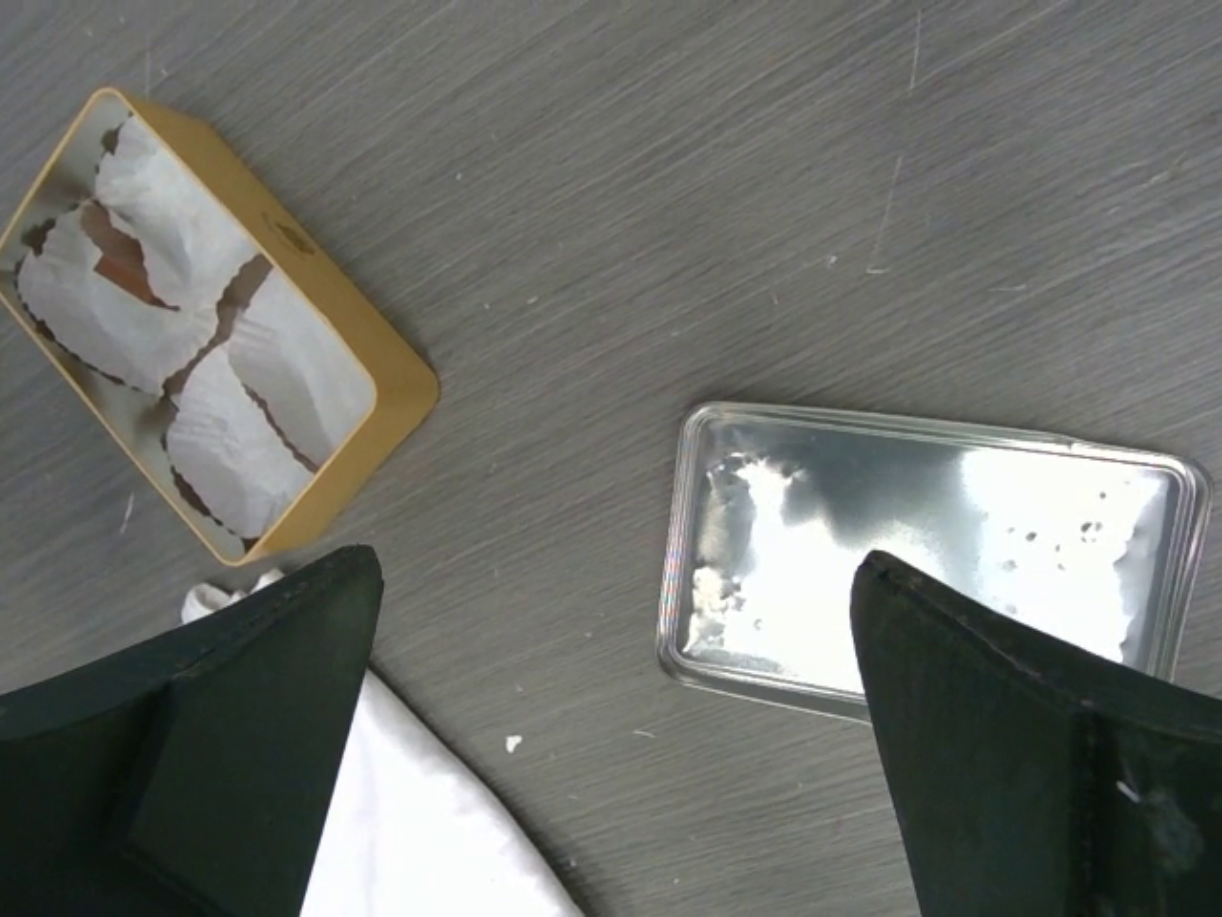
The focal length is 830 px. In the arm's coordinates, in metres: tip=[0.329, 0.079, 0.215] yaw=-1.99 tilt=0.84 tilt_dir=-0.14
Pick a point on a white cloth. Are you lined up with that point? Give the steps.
White cloth: at (428, 851)
Going straight down, the gripper lands at: (758, 478)
Offset right in the picture ≈ -0.148 m
Offset up in the picture ≈ -0.177 m
Picture right, in the arm's axes = (cos(yaw), sin(yaw)) = (cos(-1.99), sin(-1.99)) = (-0.407, -0.913)
Picture up, in the arm's axes = (-sin(yaw), cos(yaw)) = (0.913, -0.407)
Move = offset right × picture right + offset up × picture up = -0.148 × (-0.407, -0.913) + (-0.177) × (0.913, -0.407) = (-0.101, 0.207) m
New position = tip + move = (0.329, 0.079) + (-0.101, 0.207) = (0.228, 0.286) m
Distance to move = √((-0.101)² + 0.207²) = 0.230 m
Lined up (within 0.02 m)? 0.230 ≥ 0.02, so no
